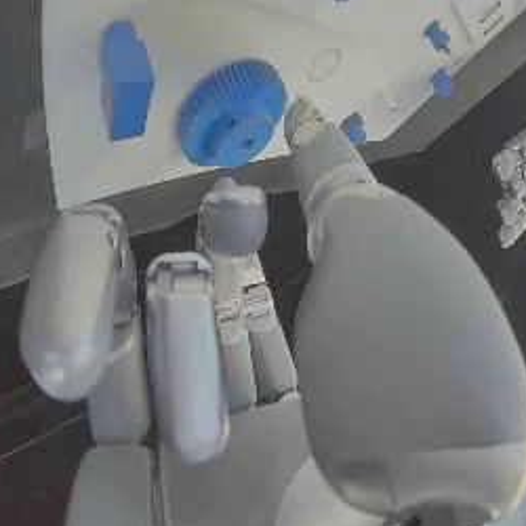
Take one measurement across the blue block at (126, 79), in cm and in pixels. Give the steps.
Real span ≈ 3.1 cm
Edge pixels: (123, 21), (130, 137)
Span in pixels = √((130 - 123)² + (137 - 21)²) = 116 px
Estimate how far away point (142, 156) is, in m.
0.132
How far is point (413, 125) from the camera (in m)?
0.439
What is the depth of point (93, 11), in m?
0.060
